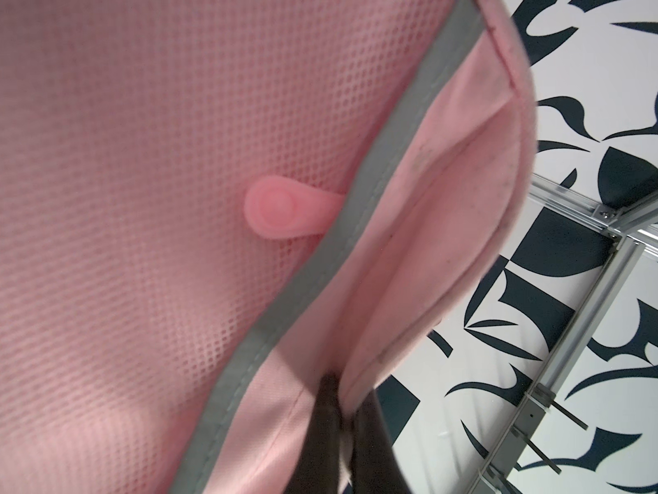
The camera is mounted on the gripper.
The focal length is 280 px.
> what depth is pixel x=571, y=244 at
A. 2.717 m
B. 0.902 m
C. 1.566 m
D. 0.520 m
D.
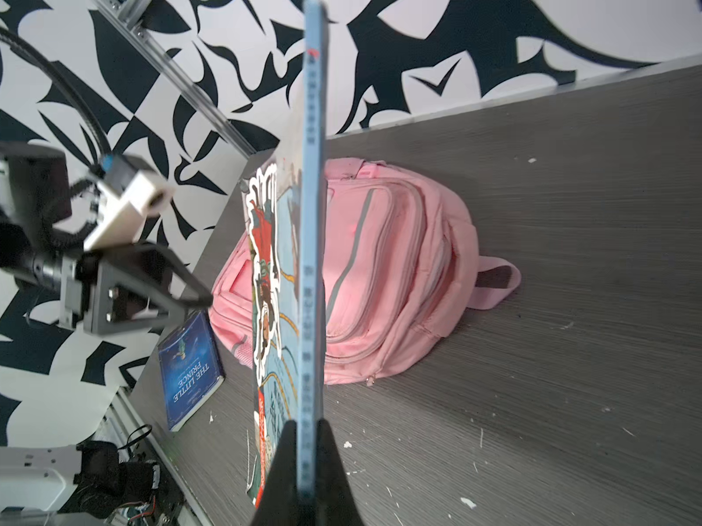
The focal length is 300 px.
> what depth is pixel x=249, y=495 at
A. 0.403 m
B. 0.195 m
A.
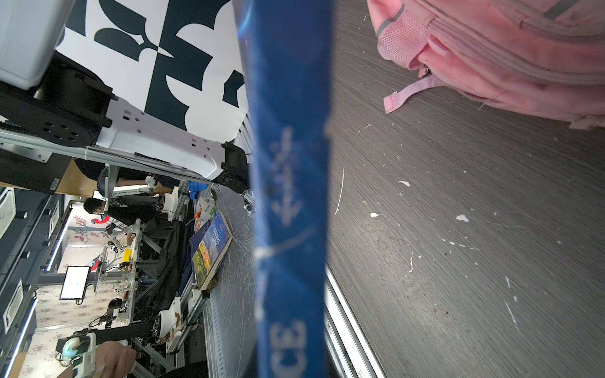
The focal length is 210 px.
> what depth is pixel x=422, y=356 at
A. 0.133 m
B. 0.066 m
B.
